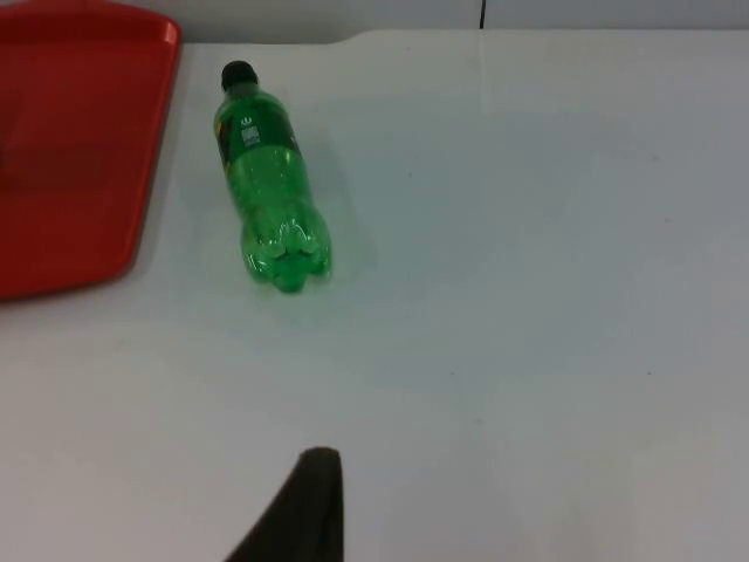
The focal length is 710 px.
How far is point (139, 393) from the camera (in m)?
0.452
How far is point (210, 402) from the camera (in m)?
0.448
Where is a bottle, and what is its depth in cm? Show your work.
Pixel: (284, 231)
Endpoints: (229, 187), (303, 164)
Size in pixels = √((303 - 229)² + (187 - 164)²) = 77 px
Real size ≈ 5.6 cm
Distance from the camera = focal length × real size / size in pixels = 710 × 5.6 / 77 = 51.6 cm
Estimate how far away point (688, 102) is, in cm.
64.0
